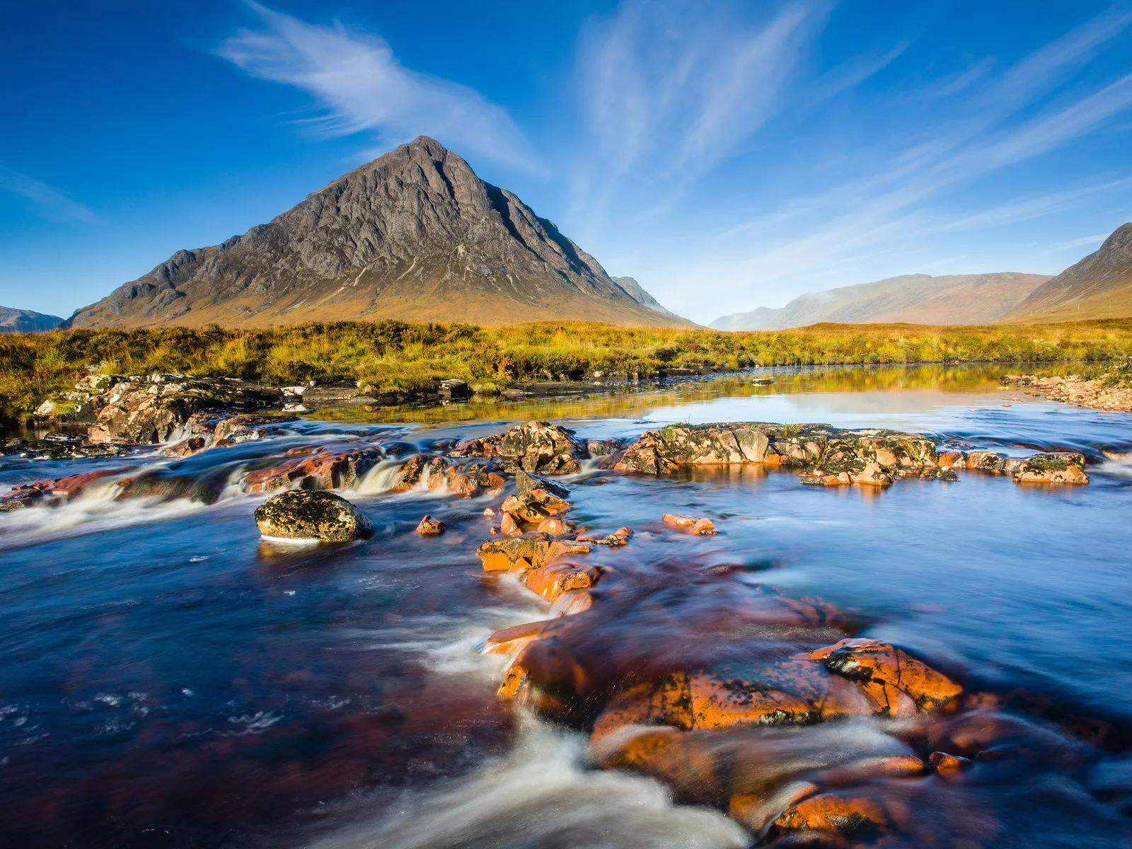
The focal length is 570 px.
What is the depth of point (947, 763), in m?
3.139
